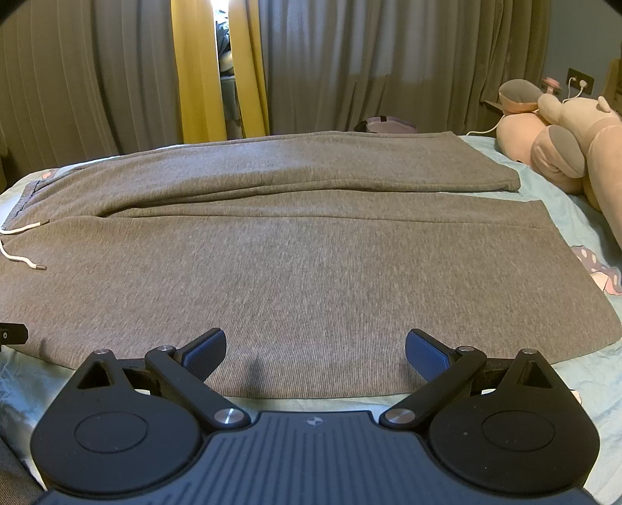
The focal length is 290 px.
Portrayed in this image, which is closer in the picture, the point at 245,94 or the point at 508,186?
the point at 508,186

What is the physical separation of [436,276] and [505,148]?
1.503ft

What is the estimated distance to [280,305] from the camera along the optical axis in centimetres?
22.5

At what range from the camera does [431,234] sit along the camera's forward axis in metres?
0.289

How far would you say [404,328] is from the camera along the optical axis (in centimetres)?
21.0

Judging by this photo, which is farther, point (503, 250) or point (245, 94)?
point (245, 94)

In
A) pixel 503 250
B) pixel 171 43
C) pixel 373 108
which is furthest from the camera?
pixel 373 108

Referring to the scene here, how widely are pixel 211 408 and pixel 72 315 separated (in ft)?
0.812

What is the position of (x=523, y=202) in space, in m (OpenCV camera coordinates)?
(0.305, -0.089, 0.339)

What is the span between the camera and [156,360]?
3.05 inches

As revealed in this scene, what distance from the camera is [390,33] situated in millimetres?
880

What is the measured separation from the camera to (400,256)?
0.265 meters

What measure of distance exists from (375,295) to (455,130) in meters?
1.315

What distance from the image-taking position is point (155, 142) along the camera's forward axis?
0.998 m

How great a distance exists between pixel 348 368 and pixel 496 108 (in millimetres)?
1374

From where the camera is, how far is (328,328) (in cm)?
21.2

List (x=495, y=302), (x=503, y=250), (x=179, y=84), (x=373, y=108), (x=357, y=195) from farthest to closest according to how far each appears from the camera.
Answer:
(x=373, y=108) > (x=179, y=84) > (x=357, y=195) > (x=503, y=250) > (x=495, y=302)

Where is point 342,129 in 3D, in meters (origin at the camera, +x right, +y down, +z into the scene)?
(0.117, -0.569, 1.138)

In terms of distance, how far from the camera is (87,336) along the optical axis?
18.7 cm

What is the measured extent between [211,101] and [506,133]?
984 millimetres

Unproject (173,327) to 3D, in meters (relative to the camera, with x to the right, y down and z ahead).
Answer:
(-0.111, 0.050, 0.204)

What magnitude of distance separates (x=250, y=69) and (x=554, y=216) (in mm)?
1017
